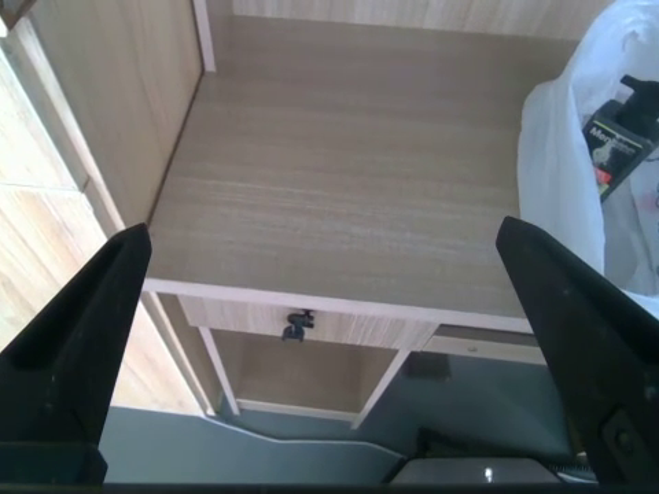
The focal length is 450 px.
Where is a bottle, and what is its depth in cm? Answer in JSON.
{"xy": [623, 129], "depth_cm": 42.0}
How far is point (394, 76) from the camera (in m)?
0.610
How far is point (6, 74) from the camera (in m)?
0.258
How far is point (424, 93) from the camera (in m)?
0.590
